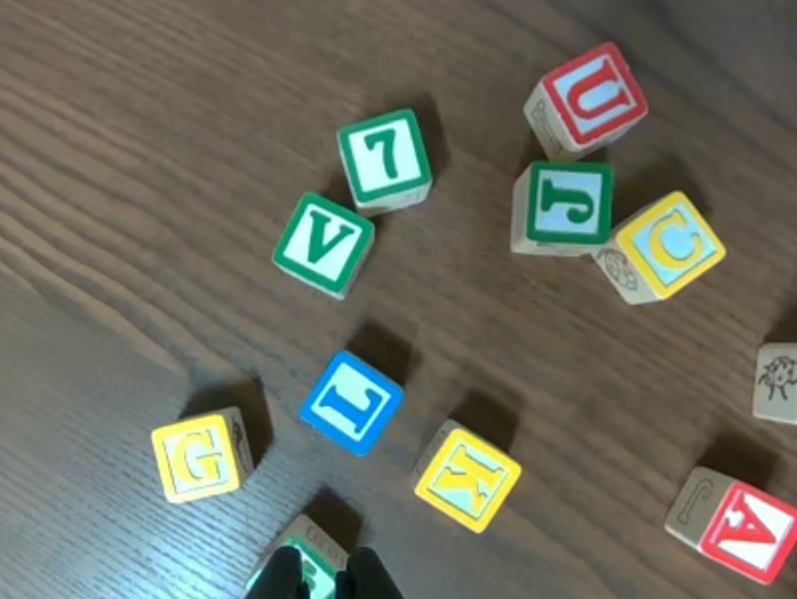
> Which of the image's two halves, left or right, should you print if you want the red-faced cube at <585, 105> in the print?
right
> If the items were listed from top to bottom as they appear in the image, would the yellow cube at <469, 473> come after the red-faced cube at <585, 105>?
yes
